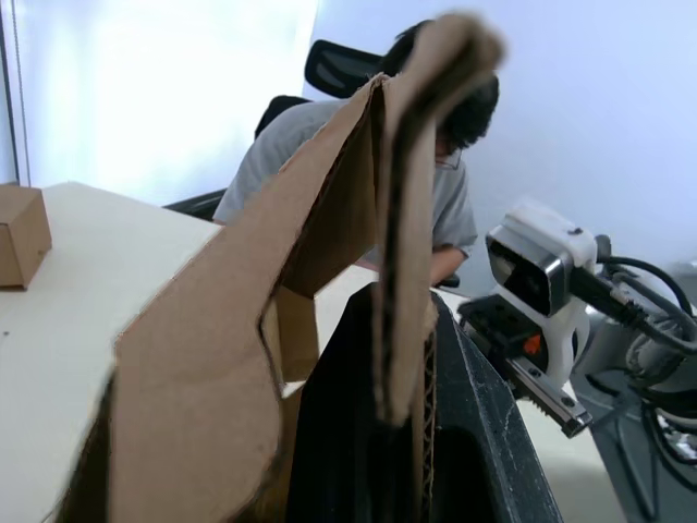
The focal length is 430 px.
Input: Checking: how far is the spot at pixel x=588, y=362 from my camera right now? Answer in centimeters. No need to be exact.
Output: Around 27cm
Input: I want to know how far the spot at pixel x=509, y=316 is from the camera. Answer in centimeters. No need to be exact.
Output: Around 24cm
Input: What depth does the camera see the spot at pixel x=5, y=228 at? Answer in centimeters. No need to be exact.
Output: Around 40cm
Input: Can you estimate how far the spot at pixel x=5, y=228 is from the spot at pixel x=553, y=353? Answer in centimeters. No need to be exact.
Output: Around 48cm
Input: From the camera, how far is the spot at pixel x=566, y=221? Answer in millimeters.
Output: Around 205mm
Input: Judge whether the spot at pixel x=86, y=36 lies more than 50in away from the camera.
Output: No
